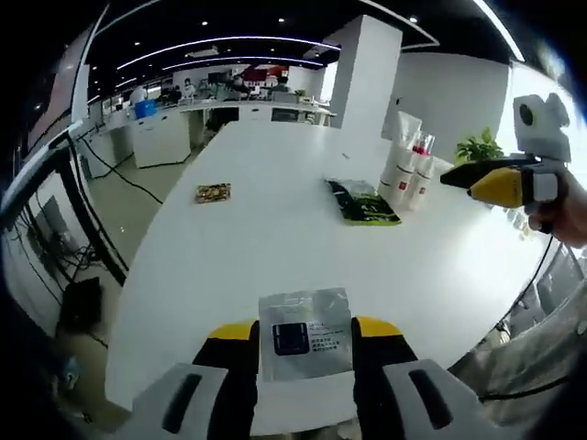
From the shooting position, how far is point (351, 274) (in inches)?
8.49

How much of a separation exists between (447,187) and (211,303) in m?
0.828

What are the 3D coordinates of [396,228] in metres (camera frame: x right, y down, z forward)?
(0.161, -0.005, 0.302)

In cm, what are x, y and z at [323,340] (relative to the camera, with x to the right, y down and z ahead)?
(1.3, 6.4, 10.1)

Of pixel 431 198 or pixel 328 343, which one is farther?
pixel 431 198

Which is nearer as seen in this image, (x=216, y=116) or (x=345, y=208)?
(x=345, y=208)

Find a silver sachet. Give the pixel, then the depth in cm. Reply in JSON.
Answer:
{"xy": [304, 335], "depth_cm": 10.6}

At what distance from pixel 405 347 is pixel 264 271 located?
0.523ft

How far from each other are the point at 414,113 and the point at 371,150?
9.018ft

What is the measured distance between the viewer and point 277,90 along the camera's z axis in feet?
9.758

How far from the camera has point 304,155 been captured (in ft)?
1.661

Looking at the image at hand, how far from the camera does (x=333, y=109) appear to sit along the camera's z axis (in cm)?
256.3

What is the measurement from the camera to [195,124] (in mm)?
2163

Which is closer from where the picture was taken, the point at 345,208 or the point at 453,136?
the point at 345,208

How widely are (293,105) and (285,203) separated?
2567 millimetres

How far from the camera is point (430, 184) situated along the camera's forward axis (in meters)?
0.554

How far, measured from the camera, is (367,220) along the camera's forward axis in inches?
11.78

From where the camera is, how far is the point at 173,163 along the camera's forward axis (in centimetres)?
202.0
